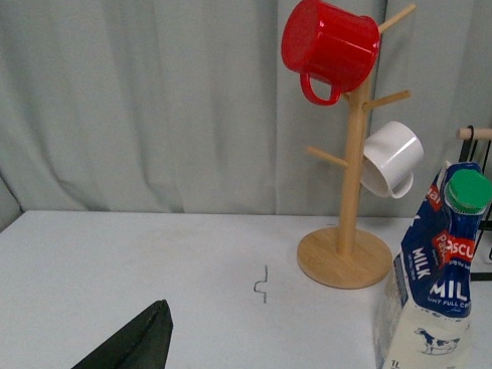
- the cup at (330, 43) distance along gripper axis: 12 in
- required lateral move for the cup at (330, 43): right
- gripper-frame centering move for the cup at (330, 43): 1 in right, 1 in up
